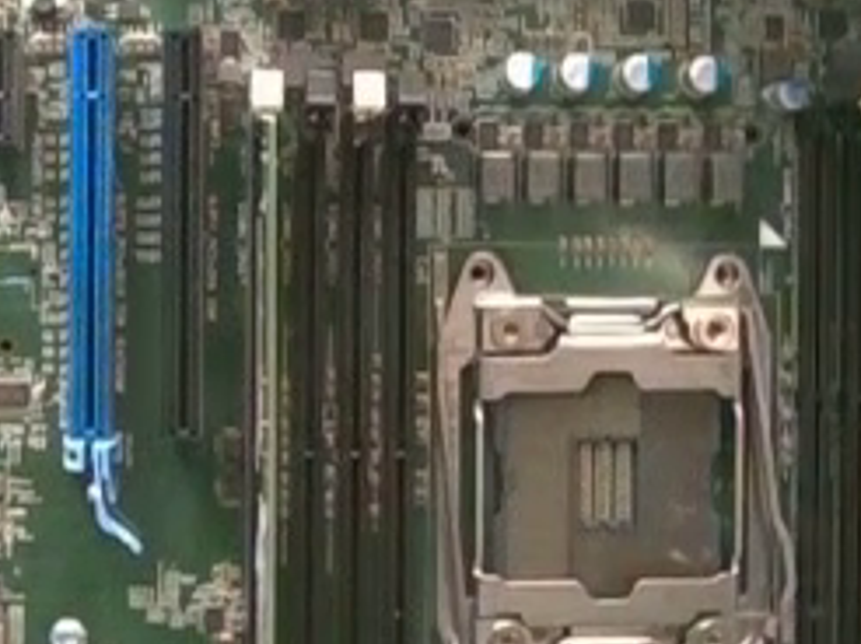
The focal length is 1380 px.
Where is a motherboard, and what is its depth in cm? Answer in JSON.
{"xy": [292, 358], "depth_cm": 31.0}
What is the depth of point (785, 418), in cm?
31.4
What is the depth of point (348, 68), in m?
0.308
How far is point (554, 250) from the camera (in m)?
0.313
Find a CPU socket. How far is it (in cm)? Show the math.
Position in the image: (610, 526)
Edge pixels: (439, 481), (775, 481)
Apparent span = 775 - 439 = 336 px
Physical span ~ 7.7 cm
Depth = focal length * physical span / apparent span = 1380 * 7.7 / 336 = 31.6 cm
